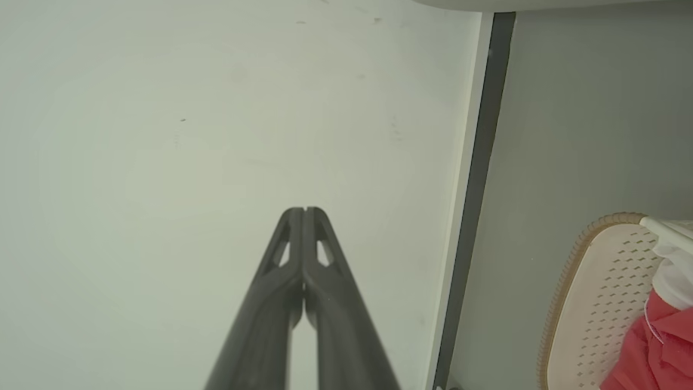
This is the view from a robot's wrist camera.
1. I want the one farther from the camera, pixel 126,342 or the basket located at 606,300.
pixel 126,342
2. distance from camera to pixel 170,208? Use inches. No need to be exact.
26
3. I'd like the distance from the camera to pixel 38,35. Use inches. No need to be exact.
20
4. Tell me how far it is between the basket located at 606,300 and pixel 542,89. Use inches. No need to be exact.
14
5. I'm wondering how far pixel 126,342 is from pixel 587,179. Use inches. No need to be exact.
36
